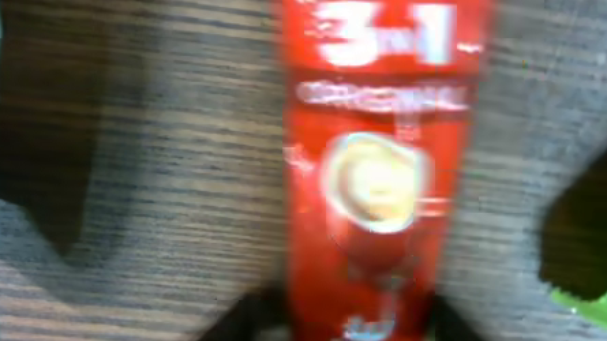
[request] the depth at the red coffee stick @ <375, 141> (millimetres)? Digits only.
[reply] 71
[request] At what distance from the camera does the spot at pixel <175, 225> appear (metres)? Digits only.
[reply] 0.09
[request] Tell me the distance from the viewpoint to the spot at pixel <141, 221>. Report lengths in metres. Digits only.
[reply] 0.09
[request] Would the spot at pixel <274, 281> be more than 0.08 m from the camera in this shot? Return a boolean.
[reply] True
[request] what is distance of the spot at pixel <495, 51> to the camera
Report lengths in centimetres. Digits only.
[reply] 7
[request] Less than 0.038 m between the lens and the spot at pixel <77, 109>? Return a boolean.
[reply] False
